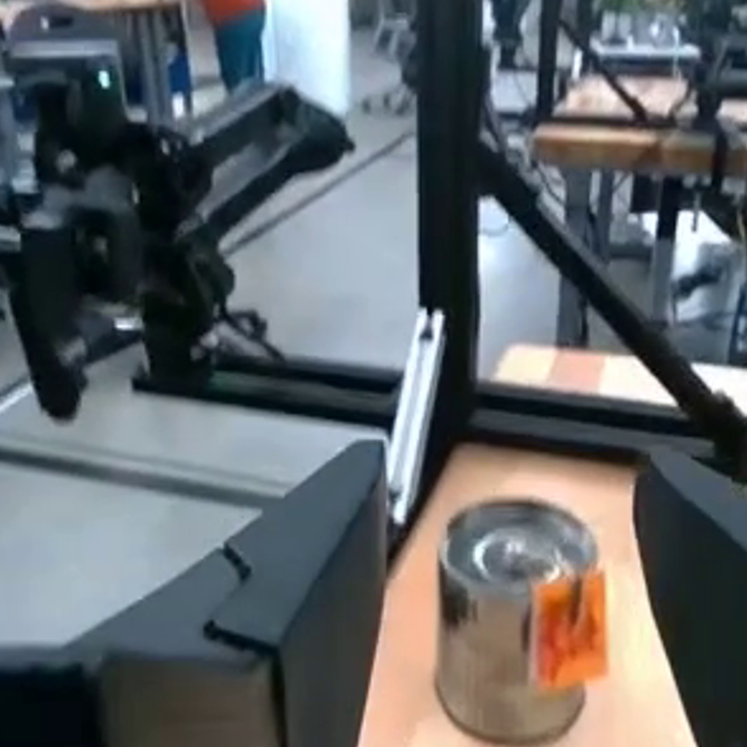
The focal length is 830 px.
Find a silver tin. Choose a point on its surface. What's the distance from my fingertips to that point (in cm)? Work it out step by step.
Where the fingertips would meet: at (522, 482), depth ≈ 10.9 cm
Silver tin: at (517, 545), depth ≈ 38.2 cm
Forward = object depth − fingertip depth = 38.2 − 10.9 = 27.3 cm
Right of the fingertips ≈ 2.4 cm
Down from the fingertips ≈ 7.5 cm
Distance = √(forward² + right² + down²) = √(27.3² + 2.4² + 7.5²) = 28.4 cm
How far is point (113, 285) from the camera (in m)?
0.49
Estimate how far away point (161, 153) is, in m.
0.60
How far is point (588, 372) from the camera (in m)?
0.74
